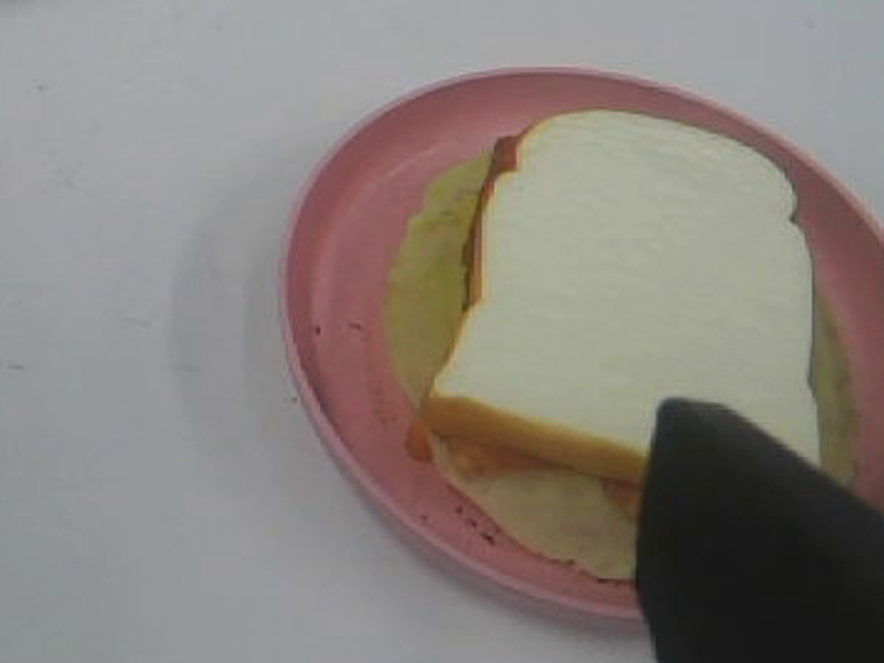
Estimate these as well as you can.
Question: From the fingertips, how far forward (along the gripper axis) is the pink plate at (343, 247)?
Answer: Projected onto the approach axis, the distance from the fingertips to the pink plate at (343, 247) comes to 0.298m.

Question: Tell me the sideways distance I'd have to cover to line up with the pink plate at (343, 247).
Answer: Compared with the fingertips, the pink plate at (343, 247) sits off to the side by 0.029m to the right.

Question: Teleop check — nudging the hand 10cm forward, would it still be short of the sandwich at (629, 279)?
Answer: yes

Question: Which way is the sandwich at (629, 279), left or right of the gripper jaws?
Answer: To bring the tool in line with the sandwich at (629, 279), nudge it right.

